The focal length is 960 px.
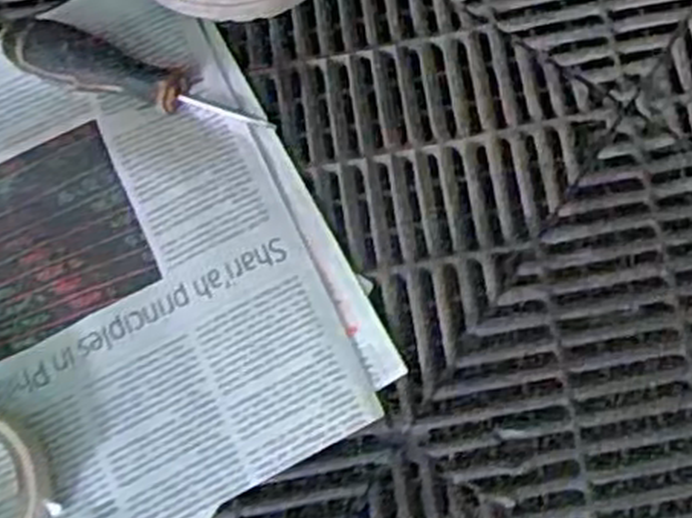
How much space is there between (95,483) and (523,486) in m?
0.200

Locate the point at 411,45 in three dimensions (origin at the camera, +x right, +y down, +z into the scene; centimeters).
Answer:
(3.5, -11.7, 52.0)

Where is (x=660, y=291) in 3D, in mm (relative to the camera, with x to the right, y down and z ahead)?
(155, 17, 463)

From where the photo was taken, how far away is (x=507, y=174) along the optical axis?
0.494 m

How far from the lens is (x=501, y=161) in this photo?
0.496 meters

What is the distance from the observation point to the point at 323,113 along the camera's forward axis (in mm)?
519

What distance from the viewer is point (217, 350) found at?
49.4cm

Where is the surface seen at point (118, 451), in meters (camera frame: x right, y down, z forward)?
(-0.104, 0.089, 0.491)

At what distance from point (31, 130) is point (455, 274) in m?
0.237

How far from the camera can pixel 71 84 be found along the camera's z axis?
1.721 feet

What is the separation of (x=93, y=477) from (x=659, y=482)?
26.4cm

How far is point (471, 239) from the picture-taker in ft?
1.615

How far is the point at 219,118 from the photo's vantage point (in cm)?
52.5

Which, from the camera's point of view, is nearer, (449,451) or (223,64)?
(449,451)

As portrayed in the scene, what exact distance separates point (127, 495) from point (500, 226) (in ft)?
0.711

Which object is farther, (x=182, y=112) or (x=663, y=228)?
(x=182, y=112)

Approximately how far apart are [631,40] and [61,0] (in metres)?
0.312

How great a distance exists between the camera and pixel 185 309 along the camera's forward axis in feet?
1.645

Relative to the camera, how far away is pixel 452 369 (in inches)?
18.92

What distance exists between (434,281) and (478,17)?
0.148 metres
